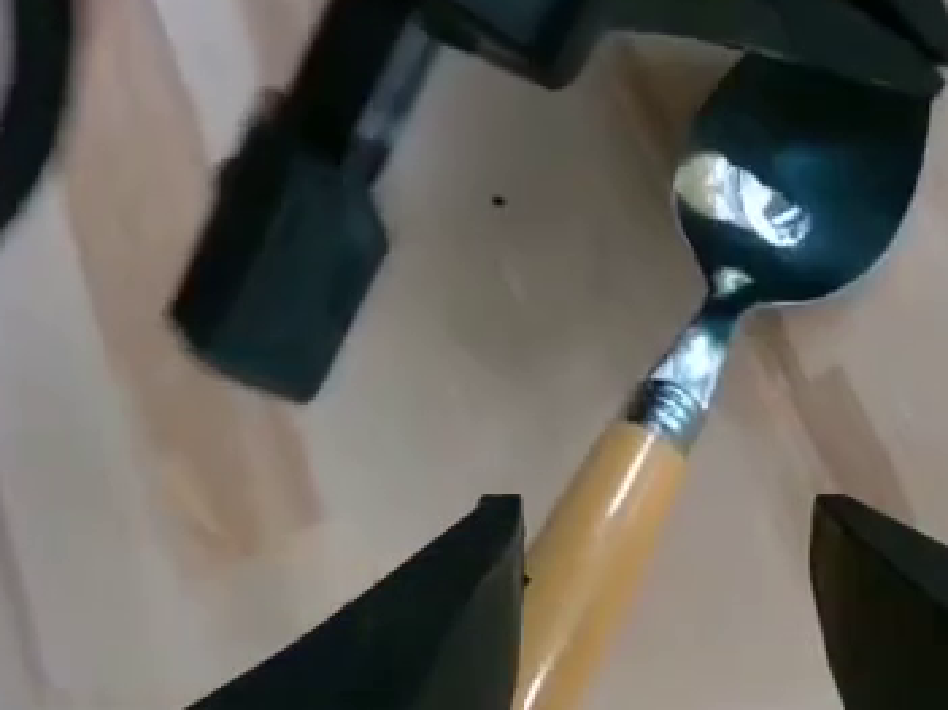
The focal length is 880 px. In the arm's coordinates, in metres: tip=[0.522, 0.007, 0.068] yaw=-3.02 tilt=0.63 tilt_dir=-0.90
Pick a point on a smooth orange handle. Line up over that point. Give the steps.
Smooth orange handle: at (590, 560)
Spot straight below the gripper: (771, 538)
Error right in the picture ≈ -0.018 m
Error up in the picture ≈ -0.003 m
Picture right, in the arm's axes = (cos(yaw), sin(yaw)) = (cos(-3.02), sin(-3.02)) = (-0.993, -0.121)
Picture up, in the arm's axes = (-sin(yaw), cos(yaw)) = (0.121, -0.993)
Move = error right · picture right + error up · picture up = -0.018 · (-0.993, -0.121) + (-0.003) · (0.121, -0.993) = (0.018, 0.005) m
New position = tip + move = (0.522, 0.007) + (0.018, 0.005) = (0.540, 0.012) m
Length of the move = √(0.018² + 0.005²) = 0.019 m
Lined up before moving (within 0.02 m)? 0.019 < 0.02, so yes
